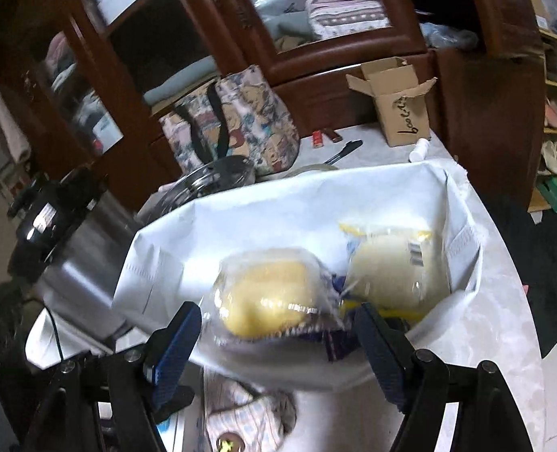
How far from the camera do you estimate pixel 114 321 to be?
29.5 cm

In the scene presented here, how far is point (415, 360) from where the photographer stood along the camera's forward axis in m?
0.064

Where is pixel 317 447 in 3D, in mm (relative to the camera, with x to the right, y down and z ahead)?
(32, 178, 138)

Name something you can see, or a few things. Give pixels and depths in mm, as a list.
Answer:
- wrapped yellow bun (265, 299): 187 mm
- paler wrapped bun (390, 271): 172 mm

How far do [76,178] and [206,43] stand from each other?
40.3cm

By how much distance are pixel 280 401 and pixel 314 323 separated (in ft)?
0.233

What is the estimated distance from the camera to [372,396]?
0.512 ft

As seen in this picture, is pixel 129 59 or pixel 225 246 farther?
pixel 129 59

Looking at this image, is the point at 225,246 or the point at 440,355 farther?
the point at 225,246

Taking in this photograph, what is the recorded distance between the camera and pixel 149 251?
0.281 meters

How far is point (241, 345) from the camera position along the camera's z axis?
0.592ft

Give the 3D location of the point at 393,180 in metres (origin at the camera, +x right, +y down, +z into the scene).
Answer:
(0.095, -0.039, 0.188)

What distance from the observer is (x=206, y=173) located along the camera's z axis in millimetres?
459

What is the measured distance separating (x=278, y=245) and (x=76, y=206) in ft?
0.861

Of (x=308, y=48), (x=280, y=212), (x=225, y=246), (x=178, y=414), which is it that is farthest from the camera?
(x=308, y=48)

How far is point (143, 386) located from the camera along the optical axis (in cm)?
5.7

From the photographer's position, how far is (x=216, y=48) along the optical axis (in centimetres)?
43.5

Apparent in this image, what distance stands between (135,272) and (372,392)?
0.278 m
